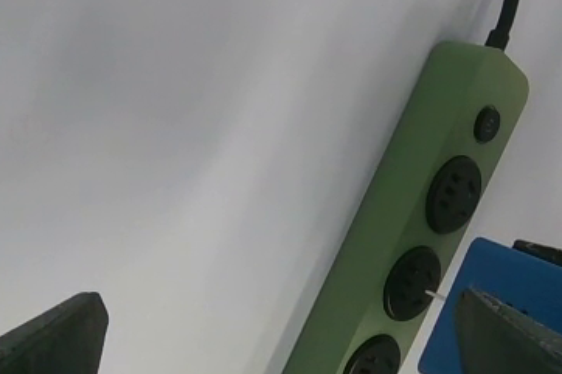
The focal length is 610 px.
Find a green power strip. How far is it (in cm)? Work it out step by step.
Position in the image: (458, 120)
Edge pixels: (329, 272), (422, 316)
Size in the image = sqrt((422 - 329)**2 + (316 - 272)**2) = 103 px
Real size ~ 4.7 cm
Depth = focal length * real size / size in the image = 610 * 4.7 / 103 = 27.8 cm
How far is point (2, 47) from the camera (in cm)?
16.6
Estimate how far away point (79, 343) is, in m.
0.133
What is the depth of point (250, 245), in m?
0.242
